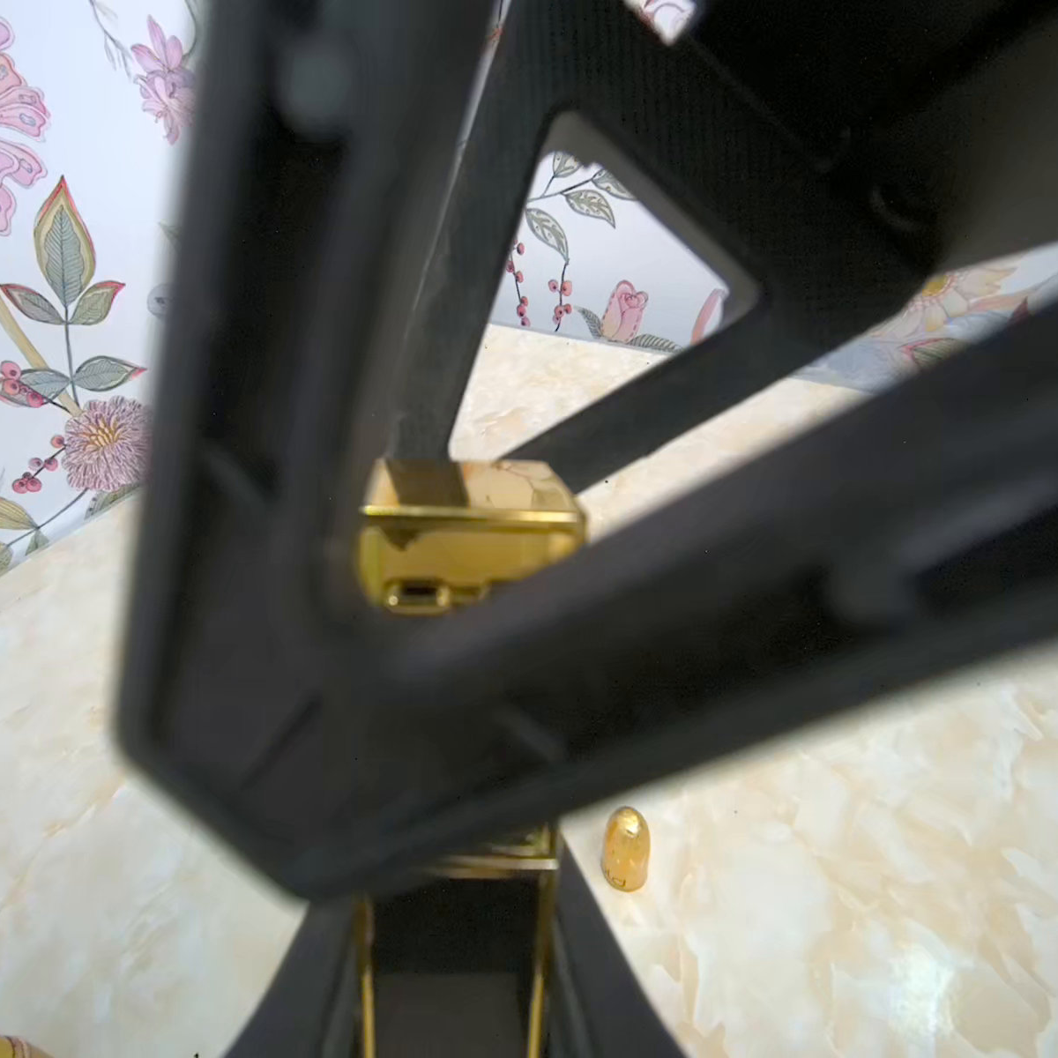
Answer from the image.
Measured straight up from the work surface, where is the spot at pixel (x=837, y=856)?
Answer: 0 mm
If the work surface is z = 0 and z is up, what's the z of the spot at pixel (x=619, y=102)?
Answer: 270 mm
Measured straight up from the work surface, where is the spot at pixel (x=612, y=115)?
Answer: 269 mm
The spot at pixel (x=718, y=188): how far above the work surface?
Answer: 261 mm
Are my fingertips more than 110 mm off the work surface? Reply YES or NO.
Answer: YES
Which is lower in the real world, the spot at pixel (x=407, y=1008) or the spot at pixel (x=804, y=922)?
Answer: the spot at pixel (x=804, y=922)
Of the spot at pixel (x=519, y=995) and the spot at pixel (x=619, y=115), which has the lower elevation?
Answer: the spot at pixel (x=519, y=995)
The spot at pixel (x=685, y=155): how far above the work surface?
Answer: 264 mm
